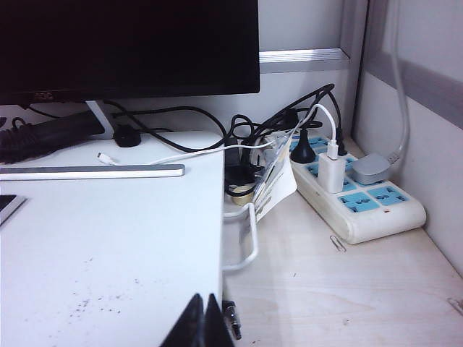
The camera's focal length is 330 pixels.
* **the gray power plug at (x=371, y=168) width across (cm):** 4.8
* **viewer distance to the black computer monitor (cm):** 38.2
